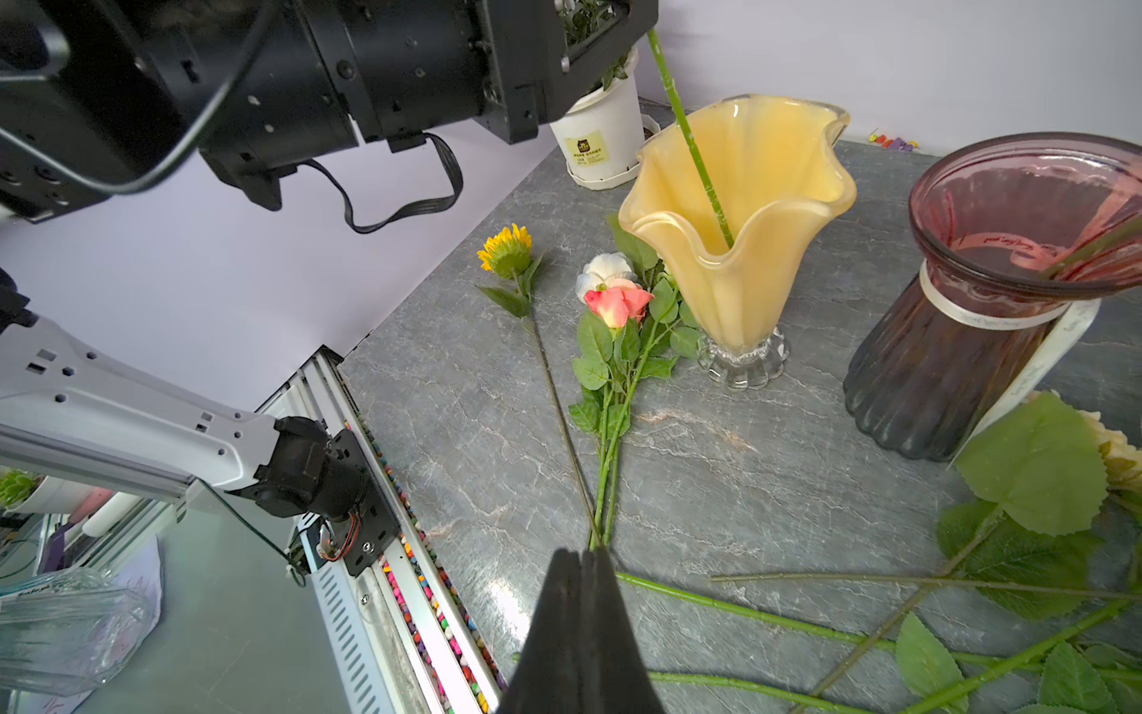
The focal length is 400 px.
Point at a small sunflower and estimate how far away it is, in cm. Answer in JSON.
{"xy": [505, 254], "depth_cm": 58.5}
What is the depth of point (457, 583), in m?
0.420
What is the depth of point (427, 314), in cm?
66.2
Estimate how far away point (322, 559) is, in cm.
49.3
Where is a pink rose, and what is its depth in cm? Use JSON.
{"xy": [616, 303], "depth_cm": 45.0}
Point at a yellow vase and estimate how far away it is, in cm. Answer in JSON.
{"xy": [783, 182], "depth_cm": 27.6}
